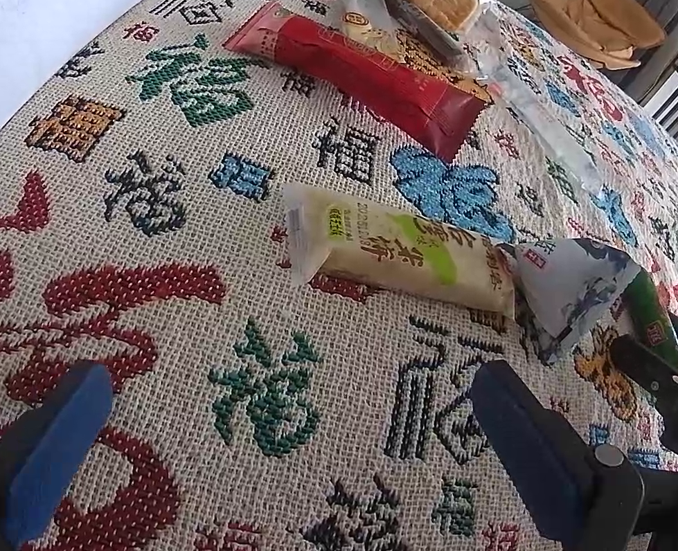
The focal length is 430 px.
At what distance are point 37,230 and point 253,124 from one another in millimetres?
102

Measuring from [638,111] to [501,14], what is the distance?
302 millimetres

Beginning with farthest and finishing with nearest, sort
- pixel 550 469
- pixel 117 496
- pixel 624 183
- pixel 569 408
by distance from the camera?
pixel 624 183 → pixel 569 408 → pixel 117 496 → pixel 550 469

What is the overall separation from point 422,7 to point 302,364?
304 millimetres

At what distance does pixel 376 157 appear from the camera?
19.9 cm

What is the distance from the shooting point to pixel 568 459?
70 millimetres

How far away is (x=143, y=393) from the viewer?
110 millimetres

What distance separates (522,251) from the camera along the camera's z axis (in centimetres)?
16.4

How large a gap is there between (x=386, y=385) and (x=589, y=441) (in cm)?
11.2

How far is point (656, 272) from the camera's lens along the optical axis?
0.904ft

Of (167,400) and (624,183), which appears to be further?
(624,183)

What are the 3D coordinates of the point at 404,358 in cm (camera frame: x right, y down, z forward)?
(2.4, 3.0, 15.1)

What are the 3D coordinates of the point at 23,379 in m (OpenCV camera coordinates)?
(-0.089, 0.032, 0.096)

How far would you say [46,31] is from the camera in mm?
123

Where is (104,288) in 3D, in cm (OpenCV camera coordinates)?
(-7.3, 0.5, 11.9)

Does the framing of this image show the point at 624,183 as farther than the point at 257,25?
Yes

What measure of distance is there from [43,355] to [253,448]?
68mm

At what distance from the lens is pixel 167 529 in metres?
0.095

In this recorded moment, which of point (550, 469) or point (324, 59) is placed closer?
point (550, 469)

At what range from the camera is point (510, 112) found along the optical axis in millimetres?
287

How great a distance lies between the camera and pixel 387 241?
0.497ft

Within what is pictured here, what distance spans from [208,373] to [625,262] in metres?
0.171

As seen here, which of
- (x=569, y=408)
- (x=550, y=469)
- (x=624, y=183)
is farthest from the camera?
(x=624, y=183)
